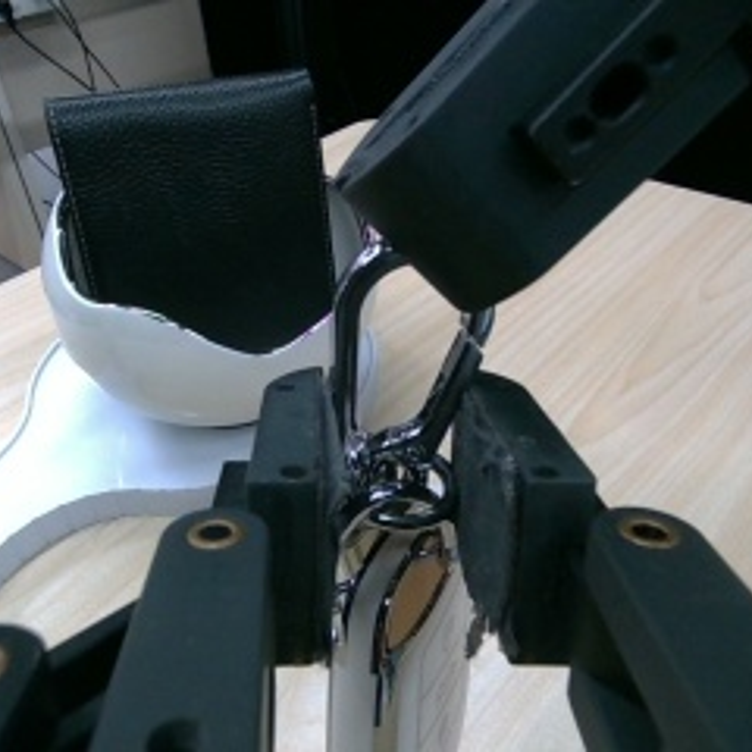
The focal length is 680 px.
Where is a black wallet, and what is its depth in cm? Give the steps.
Position in the image: (189, 158)
Edges: (64, 237), (323, 206)
Size in pixels = √((323 − 64)² + (237 − 206)²) = 261 px
True size ≈ 9.8 cm
Depth = focal length × true size ÷ size in pixels = 680 × 9.8 ÷ 261 = 25.5 cm
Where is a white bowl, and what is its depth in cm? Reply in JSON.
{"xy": [189, 383], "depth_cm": 24.4}
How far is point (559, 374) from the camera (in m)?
0.33
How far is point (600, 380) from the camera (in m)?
0.32
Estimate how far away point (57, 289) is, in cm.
24.5
